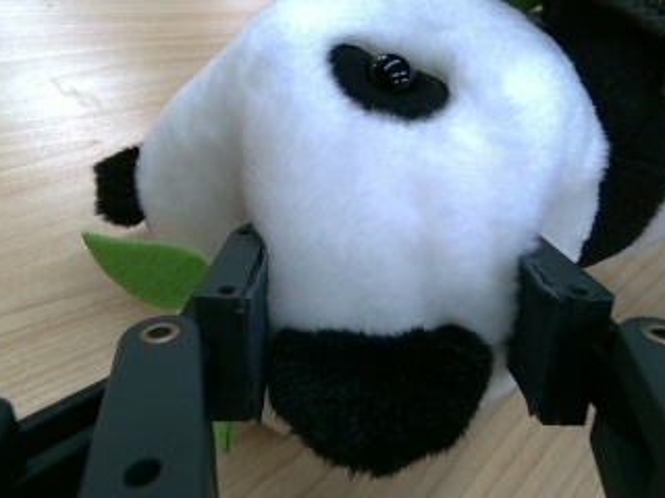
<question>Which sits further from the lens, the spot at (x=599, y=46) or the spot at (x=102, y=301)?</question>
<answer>the spot at (x=102, y=301)</answer>
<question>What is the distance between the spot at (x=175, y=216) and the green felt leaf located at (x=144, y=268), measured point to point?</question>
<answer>around 1 inch</answer>
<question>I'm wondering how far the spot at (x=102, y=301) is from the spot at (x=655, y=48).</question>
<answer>around 7 inches</answer>
